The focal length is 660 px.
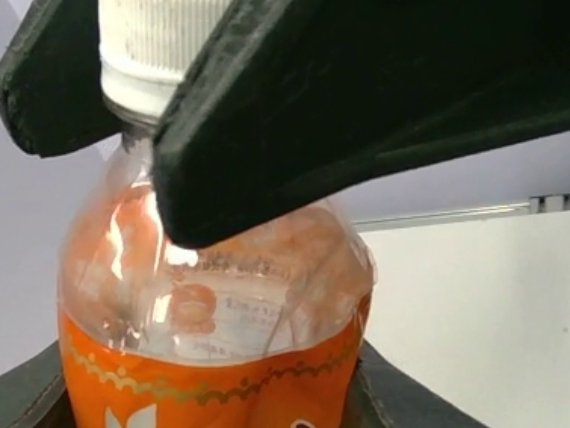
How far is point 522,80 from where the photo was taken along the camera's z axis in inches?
3.97

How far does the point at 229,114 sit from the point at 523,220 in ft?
2.75

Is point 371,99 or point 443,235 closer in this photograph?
point 371,99

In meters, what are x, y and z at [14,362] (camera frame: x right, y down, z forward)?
(-0.376, 0.206, 0.876)

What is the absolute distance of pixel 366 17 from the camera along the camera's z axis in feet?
0.23

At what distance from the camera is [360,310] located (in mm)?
102

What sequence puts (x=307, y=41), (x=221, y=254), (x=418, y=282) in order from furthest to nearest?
1. (x=418, y=282)
2. (x=221, y=254)
3. (x=307, y=41)

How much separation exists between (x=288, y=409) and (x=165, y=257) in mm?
26

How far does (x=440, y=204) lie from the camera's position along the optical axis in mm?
959

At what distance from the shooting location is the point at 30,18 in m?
0.09

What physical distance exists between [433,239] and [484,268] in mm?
92

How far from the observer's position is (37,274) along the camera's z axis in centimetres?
93.4

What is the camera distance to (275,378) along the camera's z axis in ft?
0.29

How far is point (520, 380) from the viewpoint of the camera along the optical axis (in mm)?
661

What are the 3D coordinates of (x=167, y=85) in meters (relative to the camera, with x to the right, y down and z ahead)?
(-0.014, -0.016, 0.080)

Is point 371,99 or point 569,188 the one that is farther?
point 569,188

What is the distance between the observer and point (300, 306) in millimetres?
91

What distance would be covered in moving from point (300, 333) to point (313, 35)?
0.04 m

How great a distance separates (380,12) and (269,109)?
0.055 ft

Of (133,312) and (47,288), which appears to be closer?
(133,312)

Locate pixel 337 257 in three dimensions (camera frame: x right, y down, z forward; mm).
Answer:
(8, 7, 98)

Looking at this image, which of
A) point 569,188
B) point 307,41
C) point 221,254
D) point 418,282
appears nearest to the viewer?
point 307,41
